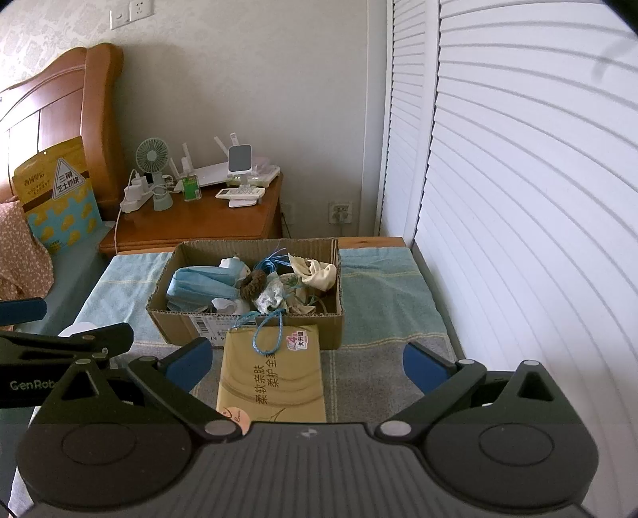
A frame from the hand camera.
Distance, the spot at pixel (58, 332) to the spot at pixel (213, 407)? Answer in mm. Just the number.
552
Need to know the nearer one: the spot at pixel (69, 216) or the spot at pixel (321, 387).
spot at pixel (321, 387)
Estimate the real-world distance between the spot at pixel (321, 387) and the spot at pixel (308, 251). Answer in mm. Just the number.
207
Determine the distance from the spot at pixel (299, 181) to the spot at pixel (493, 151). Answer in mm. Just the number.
795
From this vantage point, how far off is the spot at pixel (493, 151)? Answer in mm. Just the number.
249
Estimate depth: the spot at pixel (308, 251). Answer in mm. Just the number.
405
